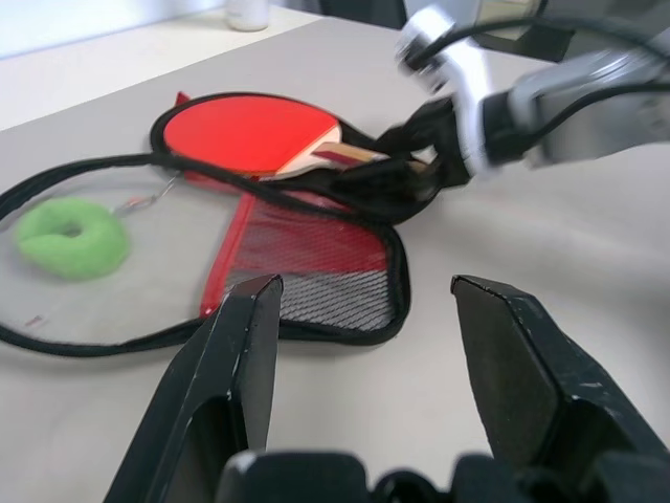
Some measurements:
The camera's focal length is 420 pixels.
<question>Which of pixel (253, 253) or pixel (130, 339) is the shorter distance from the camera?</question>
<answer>pixel (130, 339)</answer>
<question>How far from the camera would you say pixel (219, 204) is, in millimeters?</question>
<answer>around 319 mm</answer>
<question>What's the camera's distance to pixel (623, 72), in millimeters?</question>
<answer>around 219 mm</answer>
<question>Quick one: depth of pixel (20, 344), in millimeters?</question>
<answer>around 204 mm</answer>
